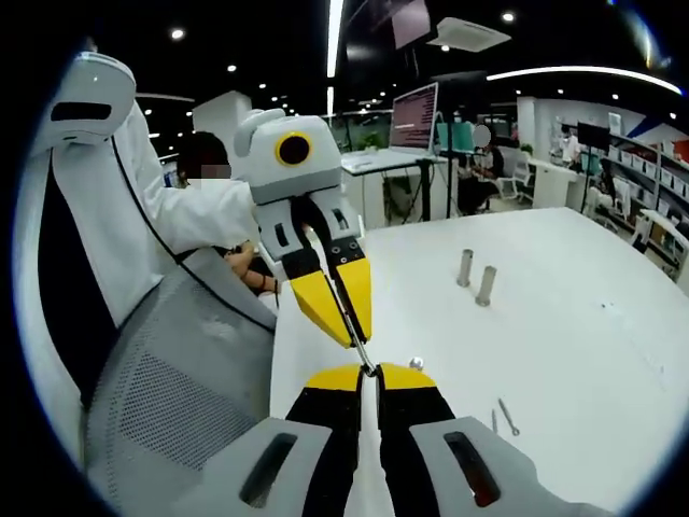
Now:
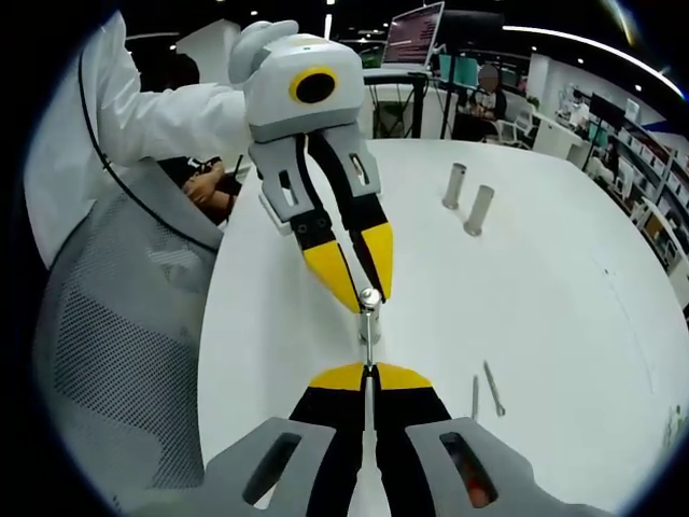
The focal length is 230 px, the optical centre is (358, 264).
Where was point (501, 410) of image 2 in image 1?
[516, 432]
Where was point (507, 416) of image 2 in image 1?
[522, 436]
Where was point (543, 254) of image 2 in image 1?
[542, 308]
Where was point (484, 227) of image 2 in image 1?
[491, 298]
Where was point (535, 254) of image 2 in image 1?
[535, 310]
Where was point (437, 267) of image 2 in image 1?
[456, 336]
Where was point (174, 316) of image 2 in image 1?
[239, 383]
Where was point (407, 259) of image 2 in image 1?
[433, 332]
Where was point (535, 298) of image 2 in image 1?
[536, 345]
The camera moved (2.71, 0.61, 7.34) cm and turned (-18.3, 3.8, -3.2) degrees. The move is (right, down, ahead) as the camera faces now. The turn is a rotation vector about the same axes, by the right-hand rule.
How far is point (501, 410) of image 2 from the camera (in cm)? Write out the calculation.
In image 1: (516, 432)
Lens distortion: too large to triangulate
Depth by eye ≈ 13.2 cm
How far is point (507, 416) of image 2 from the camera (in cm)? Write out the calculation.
In image 1: (522, 436)
Lens distortion: too large to triangulate
Depth by eye ≈ 12.7 cm
